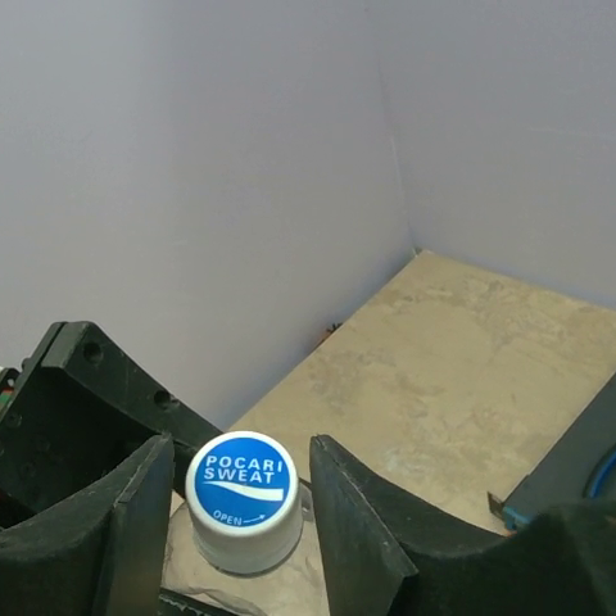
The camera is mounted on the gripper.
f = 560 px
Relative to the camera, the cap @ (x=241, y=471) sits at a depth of 14.7 centimeters.
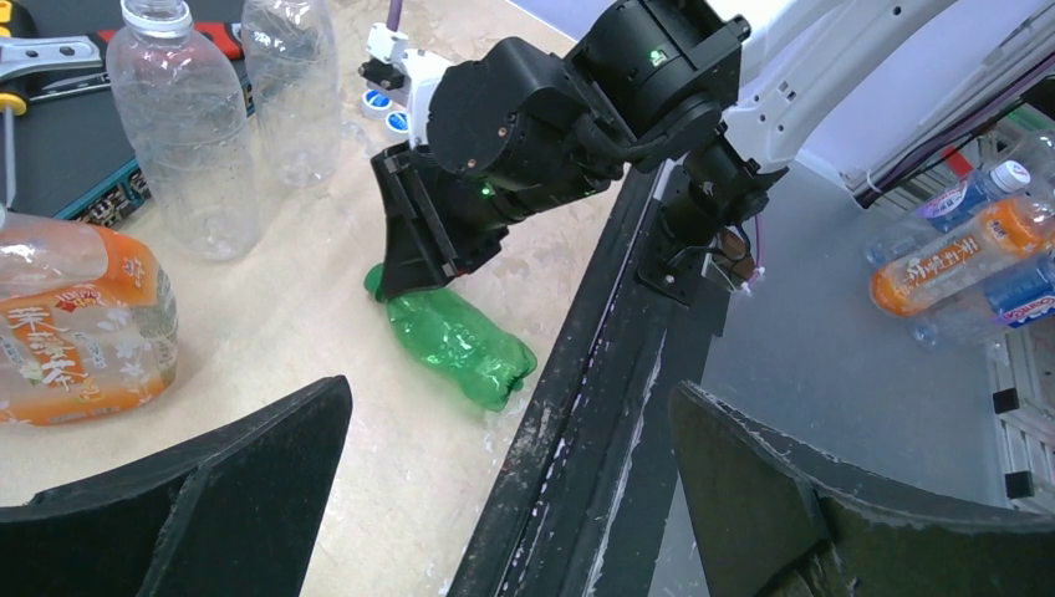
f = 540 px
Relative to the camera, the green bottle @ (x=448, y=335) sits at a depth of 42.8 centimeters.
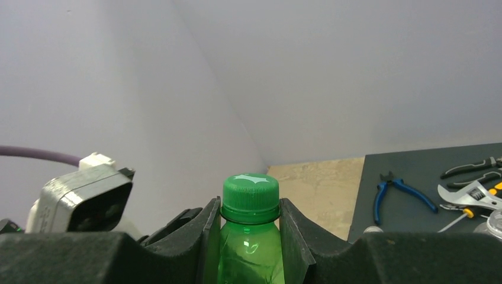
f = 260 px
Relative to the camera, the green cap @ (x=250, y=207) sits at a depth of 12.2 centimeters.
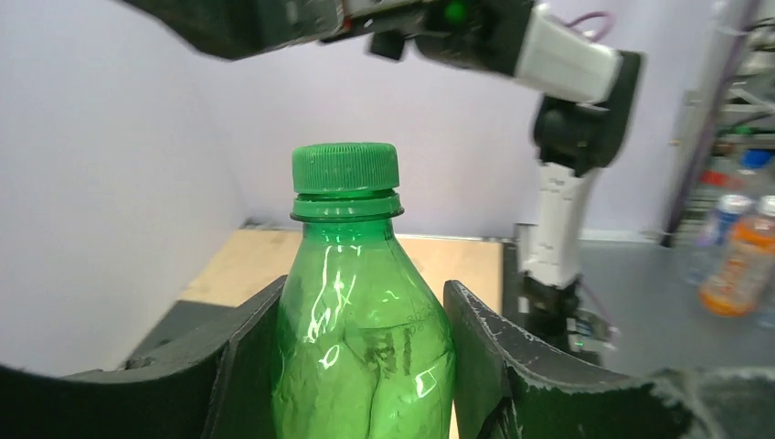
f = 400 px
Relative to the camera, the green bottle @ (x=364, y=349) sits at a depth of 9.7 centimeters.
